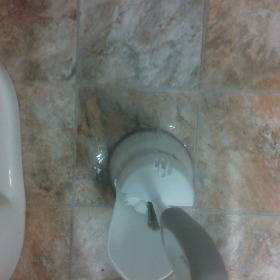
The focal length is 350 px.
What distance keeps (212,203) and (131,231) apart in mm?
170

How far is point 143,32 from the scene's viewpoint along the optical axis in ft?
1.771

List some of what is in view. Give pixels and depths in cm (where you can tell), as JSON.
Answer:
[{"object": "holder", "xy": [148, 181], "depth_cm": 39.2}, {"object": "pale handle", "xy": [192, 245]}]

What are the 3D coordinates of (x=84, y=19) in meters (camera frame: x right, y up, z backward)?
(-0.085, 0.183, -0.538)

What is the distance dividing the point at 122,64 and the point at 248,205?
0.298 m

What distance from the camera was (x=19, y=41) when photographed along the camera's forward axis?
1.781 ft

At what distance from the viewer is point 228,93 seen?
54.9cm

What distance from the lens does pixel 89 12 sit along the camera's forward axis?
1.761ft

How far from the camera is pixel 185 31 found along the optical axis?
53.9 cm

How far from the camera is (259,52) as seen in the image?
54.2 centimetres

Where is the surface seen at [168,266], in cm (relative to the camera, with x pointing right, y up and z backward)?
(3.4, -15.2, -43.1)

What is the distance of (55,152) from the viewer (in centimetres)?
56.2

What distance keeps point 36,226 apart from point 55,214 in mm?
36

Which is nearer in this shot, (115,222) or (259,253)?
(115,222)

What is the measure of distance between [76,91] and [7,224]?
22.5 centimetres

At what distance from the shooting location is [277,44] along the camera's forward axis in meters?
0.541

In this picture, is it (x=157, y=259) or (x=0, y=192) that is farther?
(x=0, y=192)
